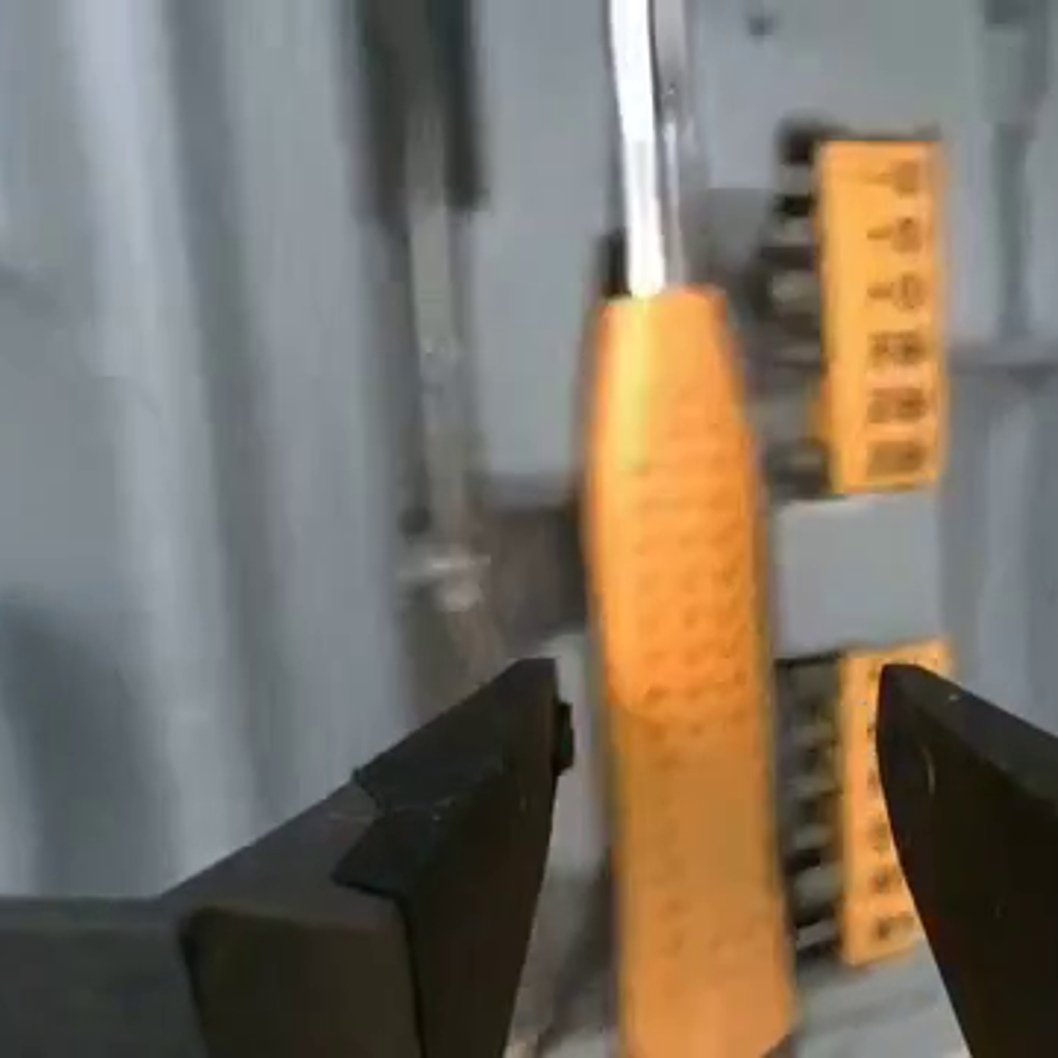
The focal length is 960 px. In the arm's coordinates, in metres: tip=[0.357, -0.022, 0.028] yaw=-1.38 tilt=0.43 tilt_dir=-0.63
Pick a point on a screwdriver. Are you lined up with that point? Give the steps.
Screwdriver: pixel (674, 489)
Going straight down, the gripper lands at: (704, 691)
Gap right in the image ≈ -0.003 m
Gap up in the image ≈ 0.025 m
Image right, in the arm's axes = (cos(yaw), sin(yaw)) = (cos(-1.38), sin(-1.38)) = (0.190, -0.982)
Image up, in the arm's axes = (-sin(yaw), cos(yaw)) = (0.982, 0.190)
Move = gap right × image right + gap up × image up = -0.003 × (0.190, -0.982) + 0.025 × (0.982, 0.190) = (0.024, 0.008) m
New position = tip + move = (0.357, -0.022) + (0.024, 0.008) = (0.381, -0.014) m
Distance to move = √(0.024² + 0.008²) = 0.025 m
Lined up (within 0.02 m)? 0.025 ≥ 0.02, so no
